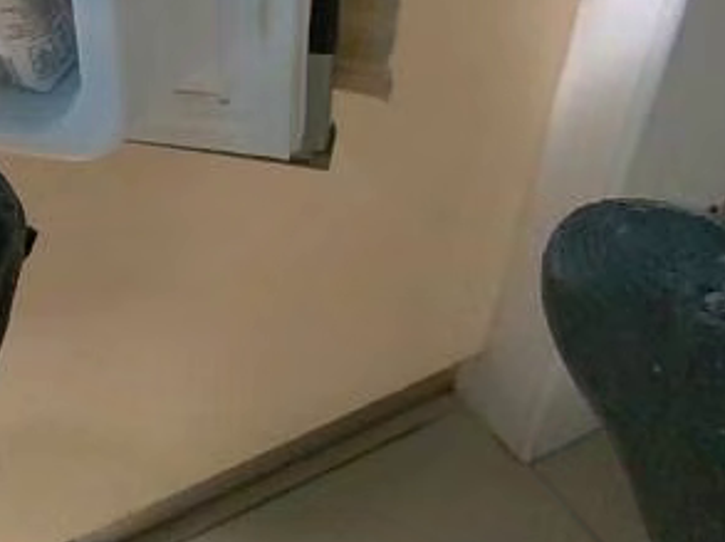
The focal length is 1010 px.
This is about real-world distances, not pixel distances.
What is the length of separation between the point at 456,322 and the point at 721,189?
0.822ft

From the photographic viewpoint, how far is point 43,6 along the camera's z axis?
0.801ft

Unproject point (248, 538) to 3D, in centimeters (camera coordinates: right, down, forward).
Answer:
(-10.2, 23.0, 89.6)

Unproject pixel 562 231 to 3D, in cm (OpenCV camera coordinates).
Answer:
(1.9, -0.4, 10.4)

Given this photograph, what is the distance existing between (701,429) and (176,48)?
0.22 meters

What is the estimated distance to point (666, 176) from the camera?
2.697 ft

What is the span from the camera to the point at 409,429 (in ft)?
3.14

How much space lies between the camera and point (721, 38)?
0.73m

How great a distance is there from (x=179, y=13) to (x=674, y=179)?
63.8 cm

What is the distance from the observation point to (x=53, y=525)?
828mm

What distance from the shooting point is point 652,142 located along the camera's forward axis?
77.9 cm

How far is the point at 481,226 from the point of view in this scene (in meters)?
0.85

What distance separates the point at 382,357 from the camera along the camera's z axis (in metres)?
0.92

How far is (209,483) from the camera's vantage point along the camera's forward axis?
90.5cm

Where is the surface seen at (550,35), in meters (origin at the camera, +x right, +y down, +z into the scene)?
(0.137, -0.174, 0.751)
